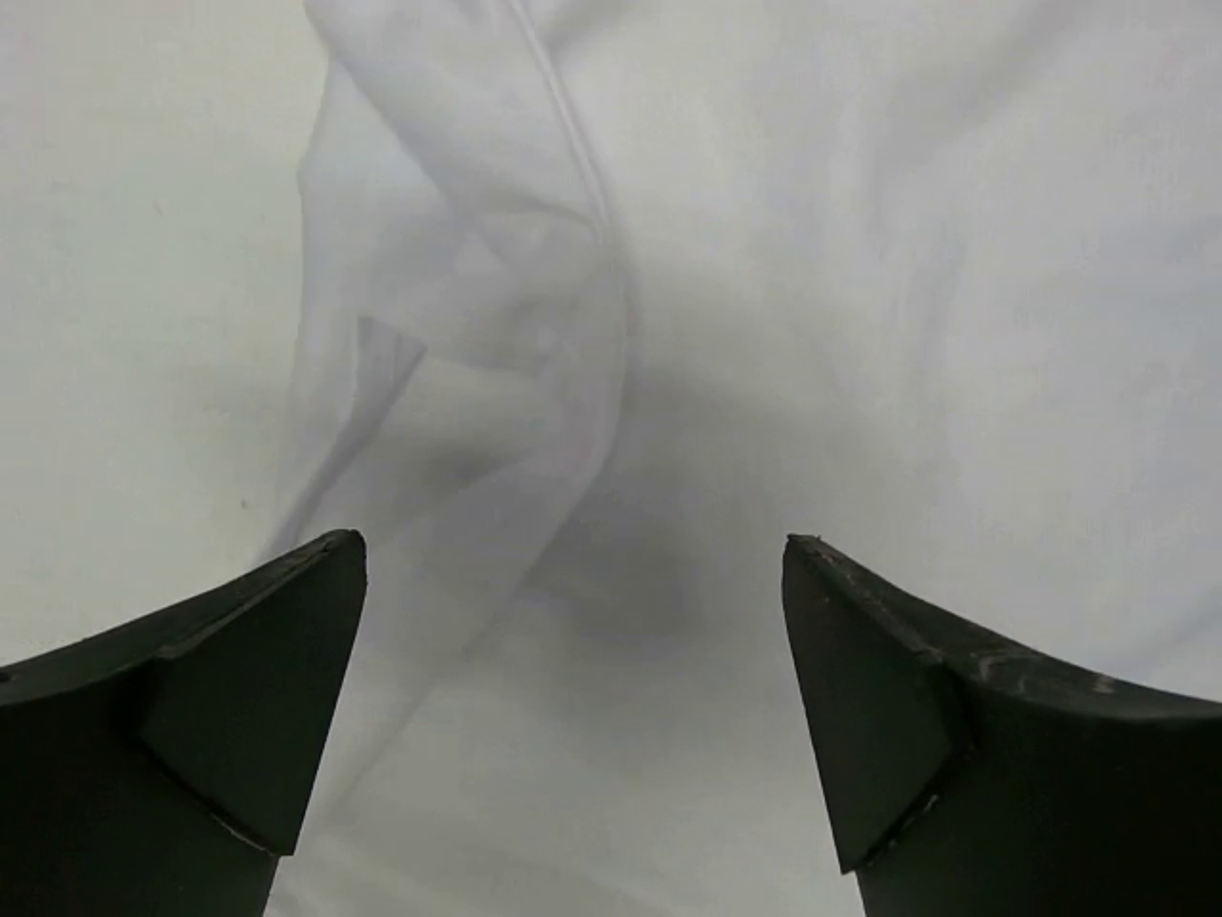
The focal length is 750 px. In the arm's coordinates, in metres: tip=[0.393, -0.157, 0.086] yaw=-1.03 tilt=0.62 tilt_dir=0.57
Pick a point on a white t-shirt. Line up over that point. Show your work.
White t-shirt: at (476, 325)
Where the gripper would land: (585, 457)
Offset right in the picture ≈ -0.031 m
Offset up in the picture ≈ 0.038 m
Picture right, in the arm's axes = (cos(yaw), sin(yaw)) = (cos(-1.03), sin(-1.03)) = (0.515, -0.857)
Picture up, in the arm's axes = (-sin(yaw), cos(yaw)) = (0.857, 0.515)
Move = offset right × picture right + offset up × picture up = -0.031 × (0.515, -0.857) + 0.038 × (0.857, 0.515) = (0.017, 0.046) m
Target = tip + move = (0.393, -0.157) + (0.017, 0.046) = (0.410, -0.111) m
Distance to move = √(0.017² + 0.046²) = 0.049 m
Already lined up (within 0.02 m)? 0.049 ≥ 0.02, so no
